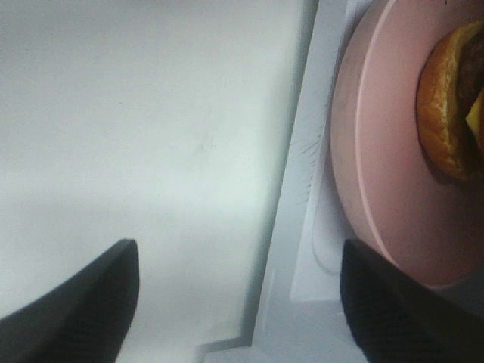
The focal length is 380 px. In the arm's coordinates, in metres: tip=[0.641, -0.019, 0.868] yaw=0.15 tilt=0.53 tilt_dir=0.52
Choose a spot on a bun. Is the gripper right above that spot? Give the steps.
Bun: pixel (446, 136)
Spot straight below the gripper: (140, 187)
Offset right in the picture ≈ 0.184 m
Offset up in the picture ≈ 0.029 m
Picture right, in the arm's axes = (cos(yaw), sin(yaw)) = (cos(0.15), sin(0.15)) = (0.989, 0.149)
Picture up, in the arm's axes = (-sin(yaw), cos(yaw)) = (-0.149, 0.989)
Move = offset right × picture right + offset up × picture up = 0.184 × (0.989, 0.149) + 0.029 × (-0.149, 0.989) = (0.178, 0.056) m
Goal = tip + move = (0.641, -0.019) + (0.178, 0.056) = (0.819, 0.037) m
Distance to move = √(0.178² + 0.056²) = 0.187 m
Lined up (within 0.02 m)? 0.187 ≥ 0.02, so no
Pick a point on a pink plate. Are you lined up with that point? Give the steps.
Pink plate: pixel (420, 218)
Spot straight below the gripper: (140, 187)
Offset right in the picture ≈ 0.190 m
Offset up in the picture ≈ -0.033 m
Picture right, in the arm's axes = (cos(yaw), sin(yaw)) = (cos(0.15), sin(0.15)) = (0.989, 0.149)
Picture up, in the arm's axes = (-sin(yaw), cos(yaw)) = (-0.149, 0.989)
Move = offset right × picture right + offset up × picture up = 0.190 × (0.989, 0.149) + (-0.033) × (-0.149, 0.989) = (0.193, -0.004) m
Goal = tip + move = (0.641, -0.019) + (0.193, -0.004) = (0.834, -0.023) m
Distance to move = √(0.193² + (-0.004)²) = 0.193 m
Lined up (within 0.02 m)? 0.193 ≥ 0.02, so no
